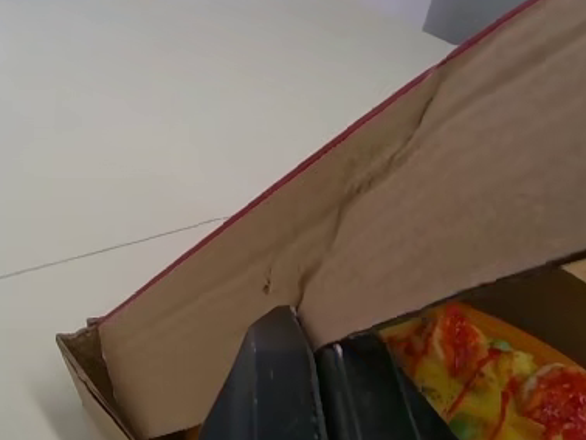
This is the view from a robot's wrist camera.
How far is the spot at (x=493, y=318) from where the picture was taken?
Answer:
About 25.8 cm.
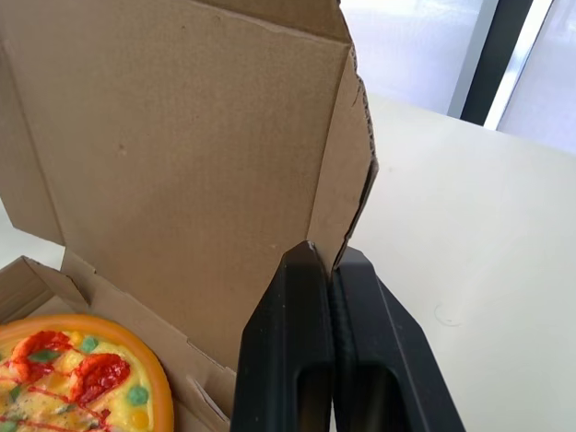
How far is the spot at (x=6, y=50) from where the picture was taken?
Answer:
About 17.9 cm.
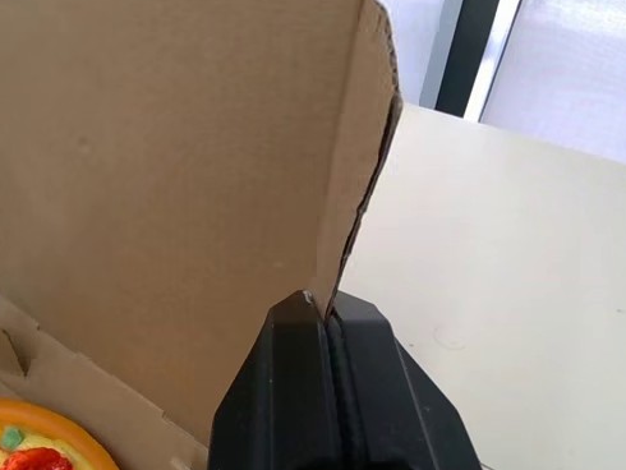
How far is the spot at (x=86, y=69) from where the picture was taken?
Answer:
About 15.0 cm.
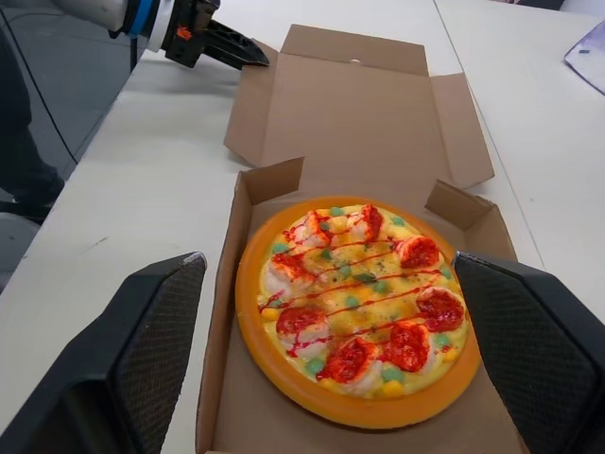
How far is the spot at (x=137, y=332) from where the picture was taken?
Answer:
About 6.2 cm.
